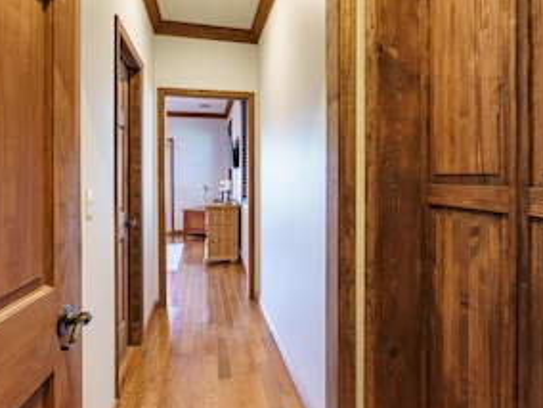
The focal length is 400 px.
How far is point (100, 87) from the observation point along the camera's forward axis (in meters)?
1.95

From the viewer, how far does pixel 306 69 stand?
6.93 ft

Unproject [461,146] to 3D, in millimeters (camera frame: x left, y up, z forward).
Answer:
(-528, 160, 1031)

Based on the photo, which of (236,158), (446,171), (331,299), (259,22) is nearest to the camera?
(446,171)

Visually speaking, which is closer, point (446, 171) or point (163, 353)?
point (446, 171)

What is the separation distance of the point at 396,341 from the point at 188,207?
747 centimetres

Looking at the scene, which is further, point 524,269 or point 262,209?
point 262,209

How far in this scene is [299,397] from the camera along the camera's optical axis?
2302 mm

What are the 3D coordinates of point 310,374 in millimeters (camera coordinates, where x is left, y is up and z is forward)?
(-230, -855, 2103)

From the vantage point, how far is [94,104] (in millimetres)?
1867

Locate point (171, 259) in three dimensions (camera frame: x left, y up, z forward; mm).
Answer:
(1370, -766, 6098)

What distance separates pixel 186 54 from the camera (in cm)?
367

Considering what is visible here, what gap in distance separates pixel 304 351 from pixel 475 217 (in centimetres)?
147

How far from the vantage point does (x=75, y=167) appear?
100cm

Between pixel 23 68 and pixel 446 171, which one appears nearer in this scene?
pixel 23 68

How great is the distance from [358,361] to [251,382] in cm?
133

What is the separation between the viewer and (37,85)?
2.85 feet

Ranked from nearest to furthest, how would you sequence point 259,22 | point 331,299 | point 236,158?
point 331,299 → point 259,22 → point 236,158

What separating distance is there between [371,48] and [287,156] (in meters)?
1.49

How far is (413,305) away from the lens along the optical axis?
125 cm

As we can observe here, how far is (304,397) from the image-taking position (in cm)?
220

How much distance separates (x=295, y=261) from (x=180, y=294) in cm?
225

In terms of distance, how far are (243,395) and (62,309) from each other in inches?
65.3
